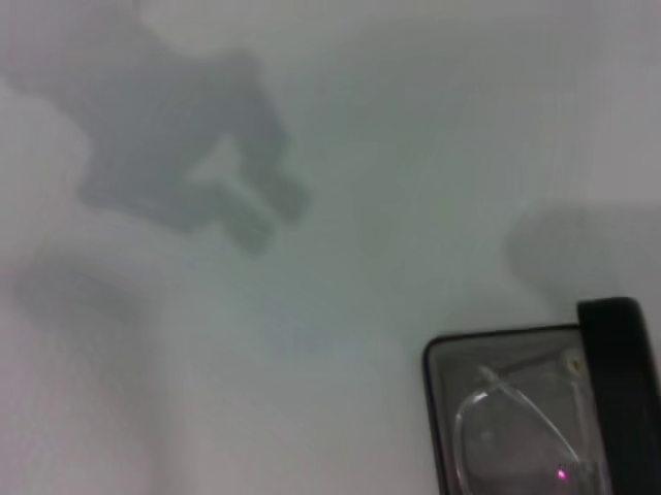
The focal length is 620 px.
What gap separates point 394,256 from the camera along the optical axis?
0.258 meters

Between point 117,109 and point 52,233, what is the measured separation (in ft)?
0.198

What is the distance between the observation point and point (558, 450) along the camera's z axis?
0.232m

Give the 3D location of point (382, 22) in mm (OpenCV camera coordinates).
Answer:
(20, -104, 285)

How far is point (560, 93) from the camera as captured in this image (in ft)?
0.903

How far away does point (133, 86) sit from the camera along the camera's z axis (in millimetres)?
278

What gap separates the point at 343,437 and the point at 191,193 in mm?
118

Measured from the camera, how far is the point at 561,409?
0.771ft

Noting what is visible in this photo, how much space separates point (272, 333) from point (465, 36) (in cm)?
15.8

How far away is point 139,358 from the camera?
24.8 cm

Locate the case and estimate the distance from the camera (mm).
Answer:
(506,413), 236 mm

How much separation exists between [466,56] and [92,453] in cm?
22.6

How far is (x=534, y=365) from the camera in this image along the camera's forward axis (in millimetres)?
240

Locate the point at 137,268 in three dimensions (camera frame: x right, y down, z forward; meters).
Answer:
(-0.082, 0.008, 0.257)

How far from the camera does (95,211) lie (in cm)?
26.3

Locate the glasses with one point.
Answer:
(516,432)
